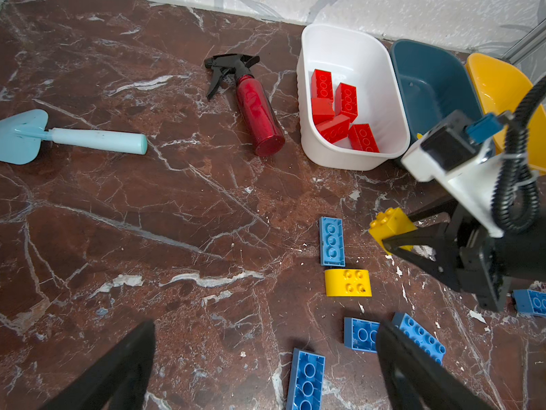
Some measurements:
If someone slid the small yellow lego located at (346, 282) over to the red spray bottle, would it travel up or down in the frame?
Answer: Up
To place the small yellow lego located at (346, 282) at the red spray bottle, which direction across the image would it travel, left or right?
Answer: Left
